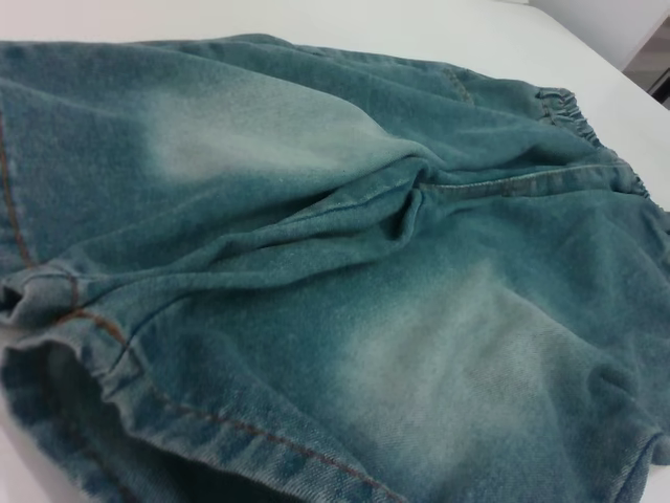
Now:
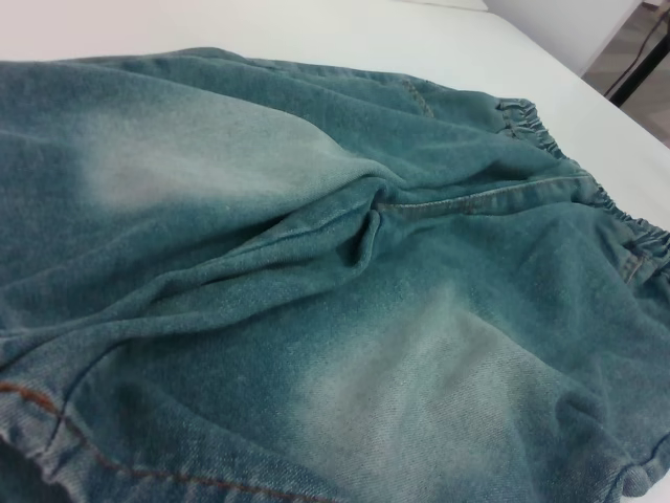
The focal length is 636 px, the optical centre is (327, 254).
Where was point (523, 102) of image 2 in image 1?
[563, 91]
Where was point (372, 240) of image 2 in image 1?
[414, 216]
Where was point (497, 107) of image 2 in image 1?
[537, 95]
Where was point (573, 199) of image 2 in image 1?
[611, 186]
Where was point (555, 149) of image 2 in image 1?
[593, 138]
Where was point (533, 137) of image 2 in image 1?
[572, 126]
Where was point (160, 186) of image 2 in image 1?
[218, 159]
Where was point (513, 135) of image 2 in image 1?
[552, 123]
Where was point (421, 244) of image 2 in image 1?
[460, 224]
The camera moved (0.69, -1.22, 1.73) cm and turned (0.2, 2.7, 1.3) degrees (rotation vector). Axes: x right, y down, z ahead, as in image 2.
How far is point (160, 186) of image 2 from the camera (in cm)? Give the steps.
Same point in image 1: (218, 159)
Lens distortion: small
Without the rotation = (218, 159) rotated by (-0.2, -2.7, -1.3) degrees = (185, 163)
Parallax in x = 185 - 160 = 25 px
Pixels from centre = 185 - 327 = -142 px
Depth = (focal length × move right - pixels from centre × move ahead) / parallax = (636 × 0.69 - (-142) × 1.73) / 25 = (438.84 - (-245.66)) / 25 = 684.5 / 25 = 27.4 cm
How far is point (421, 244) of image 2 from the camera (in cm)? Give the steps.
Same point in image 1: (460, 224)
Lens distortion: small
Without the rotation = (460, 224) rotated by (-0.2, -2.7, -1.3) degrees = (428, 224)
Parallax in y = 224 - 244 = -20 px
Pixels from centre = 224 - 254 = -30 px
Depth = (focal length × move down - pixels from centre × move ahead) / parallax = (636 × (-1.22) - (-30) × 1.73) / (-20) = (-775.92 - (-51.9)) / (-20) = -724.02 / (-20) = 36.2 cm
